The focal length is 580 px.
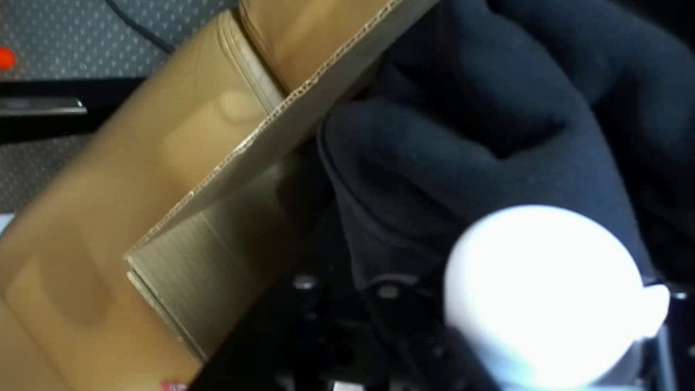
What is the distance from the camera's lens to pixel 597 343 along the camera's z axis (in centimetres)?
10.1

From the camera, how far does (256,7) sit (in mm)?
608

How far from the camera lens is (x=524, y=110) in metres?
0.181

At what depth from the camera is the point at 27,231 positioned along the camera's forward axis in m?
0.826

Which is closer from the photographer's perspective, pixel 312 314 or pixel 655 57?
pixel 312 314

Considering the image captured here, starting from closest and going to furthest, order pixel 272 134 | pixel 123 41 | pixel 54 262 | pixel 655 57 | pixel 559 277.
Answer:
1. pixel 559 277
2. pixel 655 57
3. pixel 272 134
4. pixel 54 262
5. pixel 123 41

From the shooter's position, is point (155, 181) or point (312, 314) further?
point (155, 181)

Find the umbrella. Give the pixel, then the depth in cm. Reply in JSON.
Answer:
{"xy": [543, 291], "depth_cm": 10.7}

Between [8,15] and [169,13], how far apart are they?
467 mm

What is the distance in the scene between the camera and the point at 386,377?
11.7 cm

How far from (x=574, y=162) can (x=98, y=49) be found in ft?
4.529

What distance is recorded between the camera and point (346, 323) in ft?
0.374

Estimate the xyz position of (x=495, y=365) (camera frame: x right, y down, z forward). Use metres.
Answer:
(0.024, 0.028, 0.093)

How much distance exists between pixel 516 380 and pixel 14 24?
1622 millimetres

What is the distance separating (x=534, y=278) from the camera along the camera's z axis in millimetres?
109

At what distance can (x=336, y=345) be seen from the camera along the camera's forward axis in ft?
0.358

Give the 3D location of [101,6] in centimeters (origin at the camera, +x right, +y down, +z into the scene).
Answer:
(-53.3, -41.1, 132.5)

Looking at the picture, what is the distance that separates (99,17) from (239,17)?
2.756 ft
